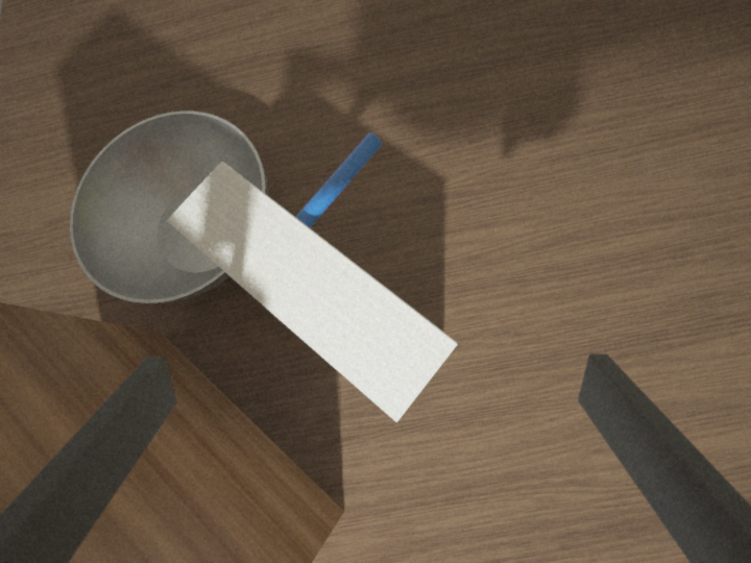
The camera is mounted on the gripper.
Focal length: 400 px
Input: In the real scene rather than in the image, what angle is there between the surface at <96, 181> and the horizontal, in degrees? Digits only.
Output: 74
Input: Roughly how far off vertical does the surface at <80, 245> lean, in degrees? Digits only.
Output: 11
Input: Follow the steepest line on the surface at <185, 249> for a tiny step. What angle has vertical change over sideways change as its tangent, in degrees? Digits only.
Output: 0
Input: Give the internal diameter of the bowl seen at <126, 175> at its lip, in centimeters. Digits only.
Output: 11.3
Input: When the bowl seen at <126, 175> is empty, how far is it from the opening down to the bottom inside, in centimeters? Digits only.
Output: 3.8
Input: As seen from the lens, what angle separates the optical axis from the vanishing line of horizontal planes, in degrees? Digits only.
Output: 74
